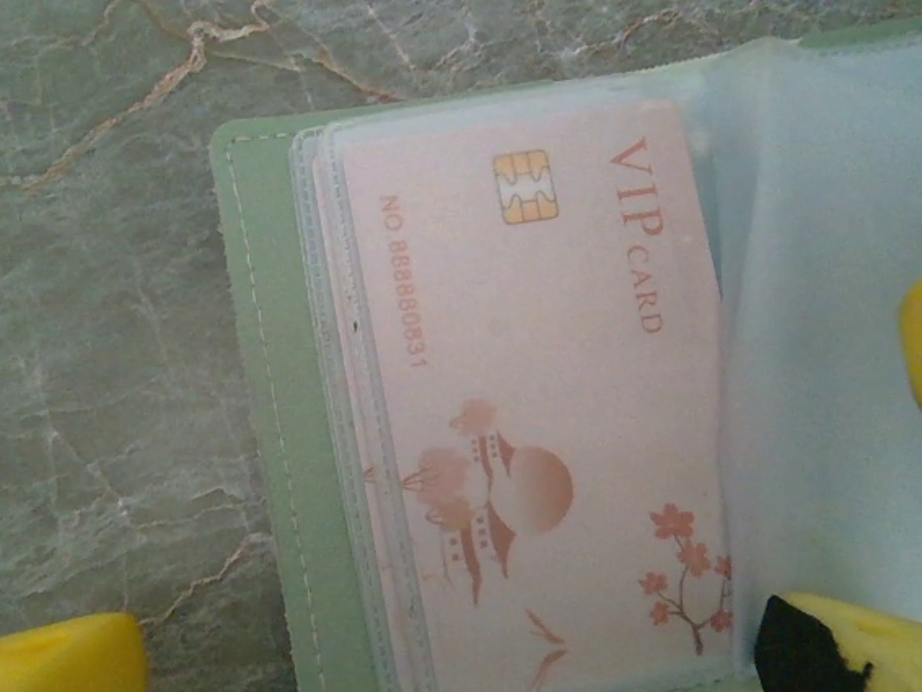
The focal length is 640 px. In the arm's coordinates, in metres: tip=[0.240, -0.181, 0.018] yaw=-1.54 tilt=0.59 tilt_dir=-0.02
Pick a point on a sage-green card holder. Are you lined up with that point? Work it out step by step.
Sage-green card holder: pixel (276, 489)
Spot straight below the gripper: (447, 626)
Offset right in the image ≈ -0.027 m
Offset up in the image ≈ 0.021 m
Image right, in the arm's axes = (cos(yaw), sin(yaw)) = (cos(-1.54), sin(-1.54)) = (0.031, -1.000)
Image up, in the arm's axes = (-sin(yaw), cos(yaw)) = (1.000, 0.031)
Move = offset right × image right + offset up × image up = -0.027 × (0.031, -1.000) + 0.021 × (1.000, 0.031) = (0.020, 0.028) m
New position = tip + move = (0.240, -0.181) + (0.020, 0.028) = (0.260, -0.153) m
Distance to move = √(0.020² + 0.028²) = 0.034 m
Lined up (within 0.02 m)? 0.034 ≥ 0.02, so no
